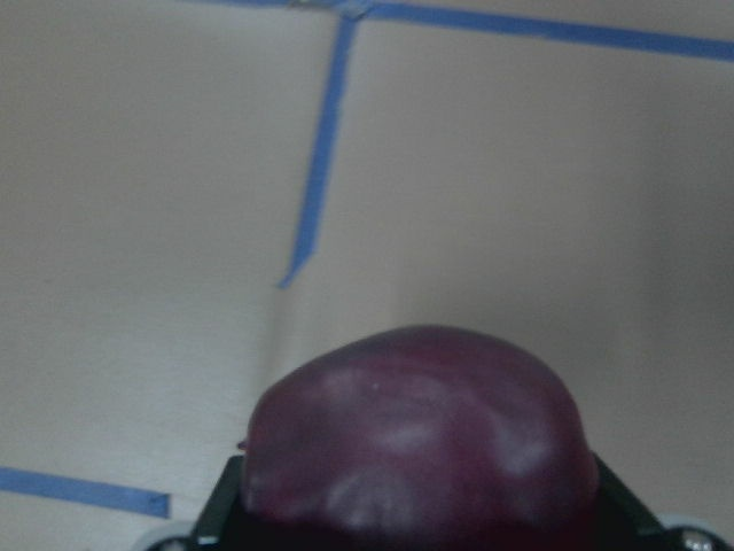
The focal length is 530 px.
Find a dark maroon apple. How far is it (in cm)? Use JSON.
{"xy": [424, 436], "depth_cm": 14.2}
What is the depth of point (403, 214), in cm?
24.1
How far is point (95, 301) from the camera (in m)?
0.242
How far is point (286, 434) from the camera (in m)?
0.146
